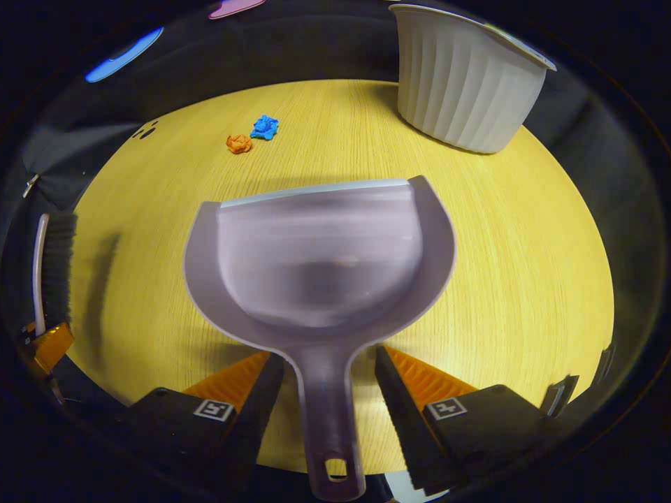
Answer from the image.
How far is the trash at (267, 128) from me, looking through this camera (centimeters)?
About 27.8 cm
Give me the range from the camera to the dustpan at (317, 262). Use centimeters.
About 17.4 cm
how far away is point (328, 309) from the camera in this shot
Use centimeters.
About 16.1 cm
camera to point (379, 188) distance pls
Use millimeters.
About 179 mm
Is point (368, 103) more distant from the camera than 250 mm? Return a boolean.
True
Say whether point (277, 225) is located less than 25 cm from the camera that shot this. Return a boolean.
True
